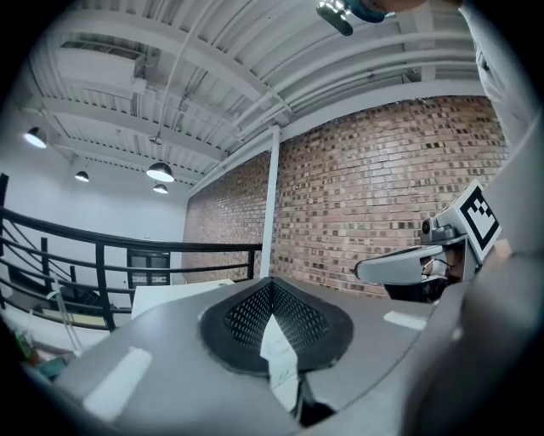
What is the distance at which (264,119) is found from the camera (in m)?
1.507

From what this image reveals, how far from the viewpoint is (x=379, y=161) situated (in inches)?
32.95

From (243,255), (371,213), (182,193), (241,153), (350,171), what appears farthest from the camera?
(182,193)

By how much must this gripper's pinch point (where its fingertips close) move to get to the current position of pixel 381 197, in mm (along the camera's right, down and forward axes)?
(847, -194, 706)

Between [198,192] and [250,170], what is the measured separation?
3217 millimetres

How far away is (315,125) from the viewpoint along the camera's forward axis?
132.0 centimetres

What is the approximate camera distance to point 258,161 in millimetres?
1979

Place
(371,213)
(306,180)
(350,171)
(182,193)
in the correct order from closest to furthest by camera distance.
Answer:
(371,213)
(350,171)
(306,180)
(182,193)

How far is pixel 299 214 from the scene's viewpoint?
1319 mm

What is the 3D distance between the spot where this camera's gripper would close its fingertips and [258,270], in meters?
1.642

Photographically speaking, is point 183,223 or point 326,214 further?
point 183,223

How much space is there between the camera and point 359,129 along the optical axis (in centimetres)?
96.0

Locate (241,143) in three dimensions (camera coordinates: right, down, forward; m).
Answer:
(-0.661, -1.613, 2.636)

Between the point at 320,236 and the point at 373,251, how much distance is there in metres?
0.468

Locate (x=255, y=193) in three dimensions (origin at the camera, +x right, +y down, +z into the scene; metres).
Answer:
(-0.237, -0.321, 1.897)

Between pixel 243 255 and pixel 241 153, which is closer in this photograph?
pixel 243 255

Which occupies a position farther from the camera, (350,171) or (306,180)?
(306,180)

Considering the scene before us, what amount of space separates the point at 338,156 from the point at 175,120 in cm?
285.0

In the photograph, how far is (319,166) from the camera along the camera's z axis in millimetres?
1235

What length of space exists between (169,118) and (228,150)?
1493 millimetres

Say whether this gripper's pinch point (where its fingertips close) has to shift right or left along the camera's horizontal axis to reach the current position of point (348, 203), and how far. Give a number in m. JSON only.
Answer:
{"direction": "right", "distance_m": 0.651}

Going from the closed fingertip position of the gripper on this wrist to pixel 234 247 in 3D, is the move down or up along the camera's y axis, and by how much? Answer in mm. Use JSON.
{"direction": "down", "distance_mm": 280}

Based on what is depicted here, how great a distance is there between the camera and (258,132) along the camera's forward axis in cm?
207.7

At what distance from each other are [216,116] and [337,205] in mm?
2049

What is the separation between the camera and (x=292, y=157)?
1501 millimetres

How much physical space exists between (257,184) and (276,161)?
527 mm

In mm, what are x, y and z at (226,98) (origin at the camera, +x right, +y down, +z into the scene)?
(-677, -1770, 1488)
